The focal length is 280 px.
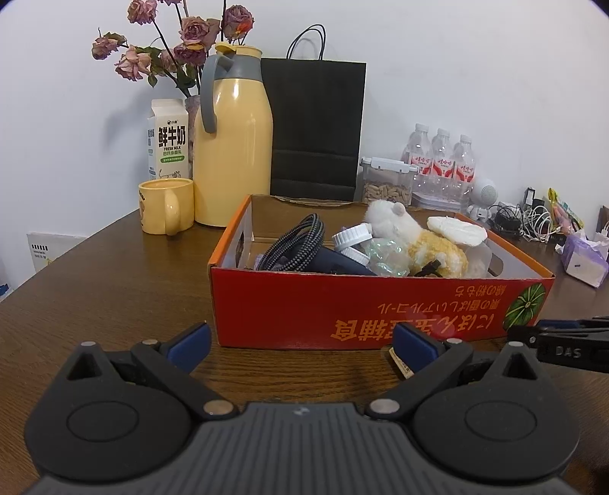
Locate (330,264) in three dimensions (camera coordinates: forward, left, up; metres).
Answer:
(0.235, -0.023, -0.008)

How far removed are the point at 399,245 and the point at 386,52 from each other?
0.553 m

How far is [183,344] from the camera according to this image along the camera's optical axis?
0.108 m

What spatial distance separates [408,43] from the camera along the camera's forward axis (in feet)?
1.729

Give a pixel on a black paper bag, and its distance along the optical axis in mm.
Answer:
(316, 129), 533 mm

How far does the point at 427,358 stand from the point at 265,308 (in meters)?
0.119

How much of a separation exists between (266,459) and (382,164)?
21.79 inches

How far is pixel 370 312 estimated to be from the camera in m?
0.198

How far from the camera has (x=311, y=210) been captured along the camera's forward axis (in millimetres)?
399

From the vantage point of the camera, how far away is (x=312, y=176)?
568mm

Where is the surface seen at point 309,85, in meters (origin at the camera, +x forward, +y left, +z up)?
(0.501, -0.013, 0.340)

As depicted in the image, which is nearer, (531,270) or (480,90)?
(531,270)

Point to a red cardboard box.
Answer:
(343,305)

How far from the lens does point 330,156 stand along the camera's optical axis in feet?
1.804

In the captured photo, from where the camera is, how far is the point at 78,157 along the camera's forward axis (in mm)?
653

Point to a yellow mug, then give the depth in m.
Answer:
[167, 205], 0.368 m

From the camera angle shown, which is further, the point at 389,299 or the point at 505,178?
the point at 505,178

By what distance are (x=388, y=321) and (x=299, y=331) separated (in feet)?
0.220

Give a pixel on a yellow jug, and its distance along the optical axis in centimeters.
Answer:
(232, 152), 41.9 centimeters

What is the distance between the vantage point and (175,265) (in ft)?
1.080

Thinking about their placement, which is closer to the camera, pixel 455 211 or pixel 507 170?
pixel 455 211
